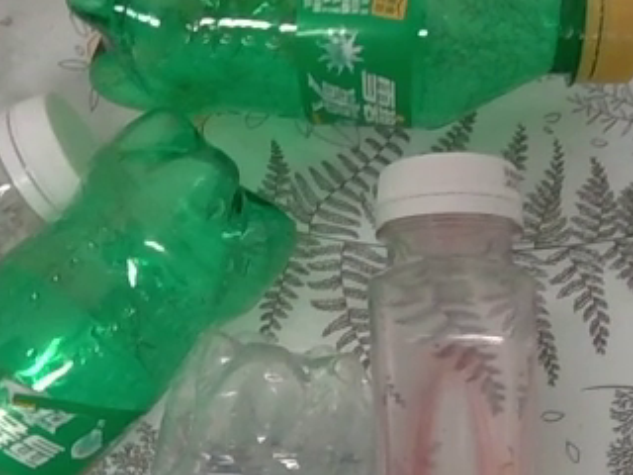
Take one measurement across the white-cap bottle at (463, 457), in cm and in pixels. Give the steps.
Actual size ≈ 4.5 cm
Edge pixels: (376, 459), (536, 457)
Apparent size = √((536 − 376)² + (459 − 457)²) = 160 px
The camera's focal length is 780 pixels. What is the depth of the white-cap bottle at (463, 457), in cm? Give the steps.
Depth = focal length × actual size / apparent size = 780 × 4.5 / 160 = 21.9 cm
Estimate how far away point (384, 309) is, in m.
0.21
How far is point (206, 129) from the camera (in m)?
0.26
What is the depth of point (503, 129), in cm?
25.3
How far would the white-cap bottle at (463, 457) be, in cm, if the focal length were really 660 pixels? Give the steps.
Depth = focal length × actual size / apparent size = 660 × 4.5 / 160 = 18.6 cm
